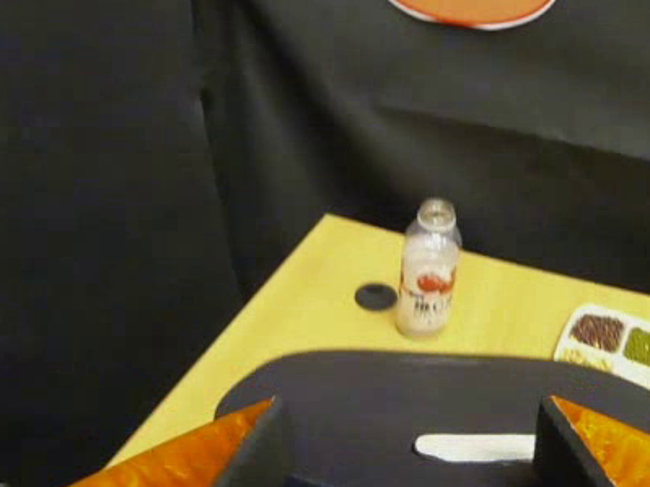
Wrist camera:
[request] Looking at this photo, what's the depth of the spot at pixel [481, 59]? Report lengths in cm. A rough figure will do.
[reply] 60 cm.
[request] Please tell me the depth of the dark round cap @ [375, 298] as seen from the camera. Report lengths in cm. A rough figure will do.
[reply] 61 cm.
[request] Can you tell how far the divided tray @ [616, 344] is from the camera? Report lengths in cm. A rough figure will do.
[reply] 52 cm.
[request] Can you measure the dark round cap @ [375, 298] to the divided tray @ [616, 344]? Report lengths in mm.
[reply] 293 mm.
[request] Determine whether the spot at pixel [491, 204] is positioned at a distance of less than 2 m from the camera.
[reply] Yes.
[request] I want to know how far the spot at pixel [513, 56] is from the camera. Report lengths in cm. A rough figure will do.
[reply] 59 cm.
